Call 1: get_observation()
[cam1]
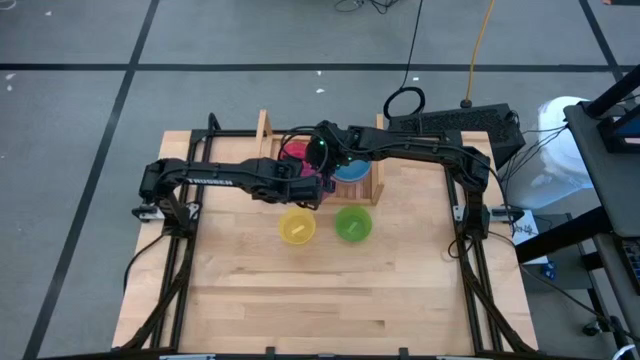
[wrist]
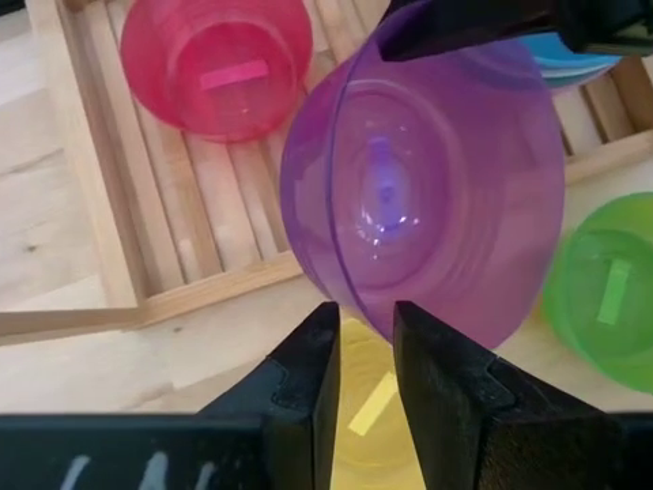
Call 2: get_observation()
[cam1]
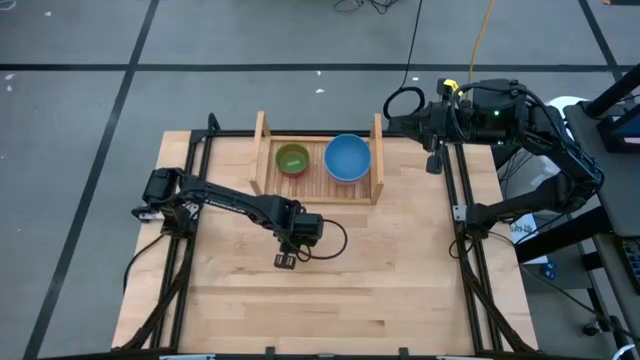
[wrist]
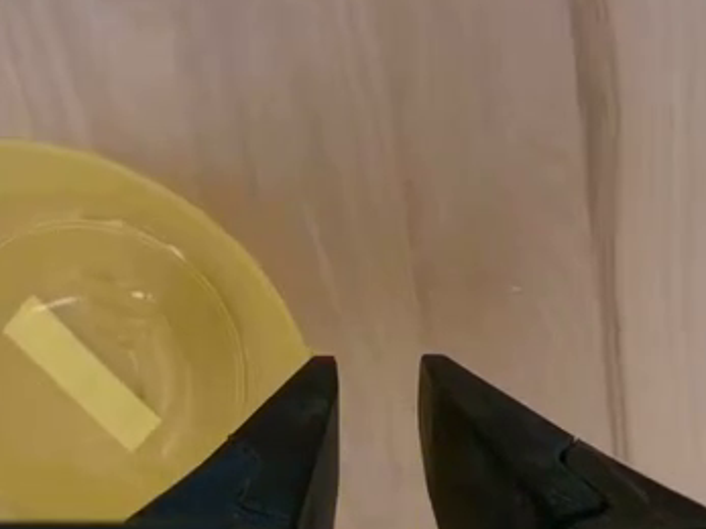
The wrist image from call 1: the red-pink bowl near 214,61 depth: 12.4 in
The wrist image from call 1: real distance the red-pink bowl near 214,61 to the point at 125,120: 3.0 in
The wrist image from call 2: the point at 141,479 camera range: 6.6 in
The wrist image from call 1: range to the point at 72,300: 11.8 in
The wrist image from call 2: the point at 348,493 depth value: 6.9 in
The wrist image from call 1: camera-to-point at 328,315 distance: 3.8 in
